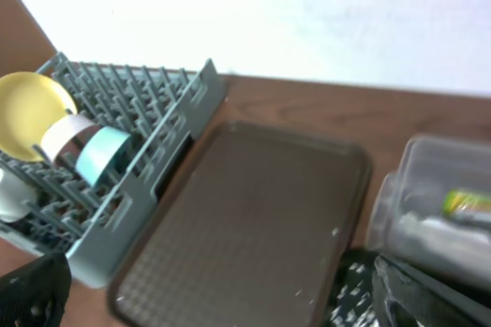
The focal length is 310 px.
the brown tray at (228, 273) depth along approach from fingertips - 26.5 centimeters
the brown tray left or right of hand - right
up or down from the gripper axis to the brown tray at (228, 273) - down
